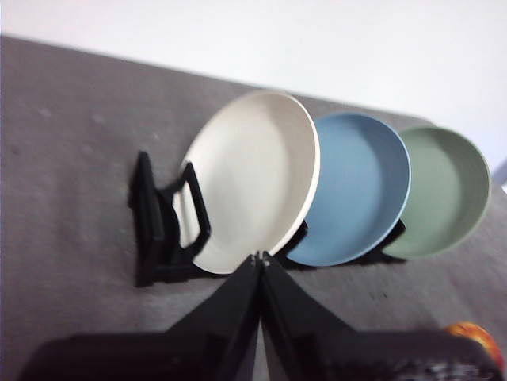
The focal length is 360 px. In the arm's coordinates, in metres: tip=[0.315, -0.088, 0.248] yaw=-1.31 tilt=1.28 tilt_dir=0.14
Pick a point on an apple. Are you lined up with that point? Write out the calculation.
Apple: at (469, 329)
Where the gripper would land if it went straight down: below the image
Offset right in the image ≈ 0.335 m
Offset up in the image ≈ 0.146 m
Image right, in the arm's axes = (cos(yaw), sin(yaw)) = (cos(-1.31), sin(-1.31)) = (0.258, -0.966)
Image up, in the arm's axes = (-sin(yaw), cos(yaw)) = (0.966, 0.258)
Move = offset right × image right + offset up × image up = 0.335 × (0.258, -0.966) + 0.146 × (0.966, 0.258) = (0.227, -0.286) m
New position = tip + move = (0.315, -0.088) + (0.227, -0.286) = (0.542, -0.374) m
Length of the move = √(0.227² + (-0.286)²) = 0.365 m
Lined up (within 0.02 m)? 0.365 ≥ 0.02, so no
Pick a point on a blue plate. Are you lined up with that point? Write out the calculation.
Blue plate: at (360, 200)
Where the gripper would land if it went straight down: below the image
Offset right in the image ≈ 0.175 m
Offset up in the image ≈ 0.244 m
Image right, in the arm's axes = (cos(yaw), sin(yaw)) = (cos(-1.31), sin(-1.31)) = (0.258, -0.966)
Image up, in the arm's axes = (-sin(yaw), cos(yaw)) = (0.966, 0.258)
Move = offset right × image right + offset up × image up = 0.175 × (0.258, -0.966) + 0.244 × (0.966, 0.258) = (0.281, -0.106) m
New position = tip + move = (0.315, -0.088) + (0.281, -0.106) = (0.596, -0.194) m
Length of the move = √(0.281² + (-0.106)²) = 0.300 m
Lined up (within 0.02 m)? 0.300 ≥ 0.02, so no
